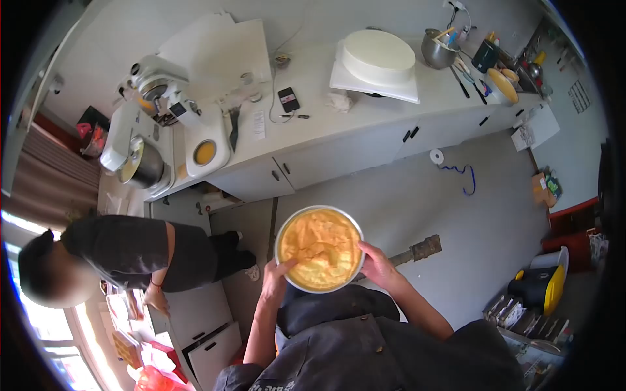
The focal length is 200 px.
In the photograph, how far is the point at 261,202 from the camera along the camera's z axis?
1610 millimetres

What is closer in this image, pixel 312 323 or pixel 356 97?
pixel 312 323

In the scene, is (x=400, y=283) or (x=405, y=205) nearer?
(x=400, y=283)

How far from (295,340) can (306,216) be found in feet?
0.972

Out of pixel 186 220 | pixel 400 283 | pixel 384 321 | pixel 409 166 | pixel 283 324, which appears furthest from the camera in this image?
pixel 409 166

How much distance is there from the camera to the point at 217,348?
0.828 metres

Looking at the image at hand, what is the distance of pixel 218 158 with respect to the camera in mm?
814

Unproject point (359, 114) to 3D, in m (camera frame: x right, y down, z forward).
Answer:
(0.238, -0.345, 0.856)

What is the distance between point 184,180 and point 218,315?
106.3 centimetres

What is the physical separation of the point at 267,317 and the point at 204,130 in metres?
0.837

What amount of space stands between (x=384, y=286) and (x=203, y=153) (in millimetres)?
854

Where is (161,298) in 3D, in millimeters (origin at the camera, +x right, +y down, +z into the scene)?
(-489, 365, 464)

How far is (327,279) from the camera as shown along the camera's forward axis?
0.441 meters

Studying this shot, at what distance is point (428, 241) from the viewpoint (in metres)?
1.353

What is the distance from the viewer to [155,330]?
1.403 feet

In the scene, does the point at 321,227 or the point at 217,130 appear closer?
the point at 321,227

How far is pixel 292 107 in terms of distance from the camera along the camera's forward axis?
857mm

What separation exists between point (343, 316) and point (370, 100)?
88.2 centimetres

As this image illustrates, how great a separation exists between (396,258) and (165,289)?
157.2cm

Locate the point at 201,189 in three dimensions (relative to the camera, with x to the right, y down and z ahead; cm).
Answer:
(-83.1, -0.7, 140.9)

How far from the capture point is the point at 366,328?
274 millimetres

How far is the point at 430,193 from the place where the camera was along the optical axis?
58.34 inches

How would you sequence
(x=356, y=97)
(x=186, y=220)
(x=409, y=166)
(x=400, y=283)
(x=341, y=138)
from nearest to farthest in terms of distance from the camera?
(x=400, y=283) → (x=356, y=97) → (x=341, y=138) → (x=186, y=220) → (x=409, y=166)
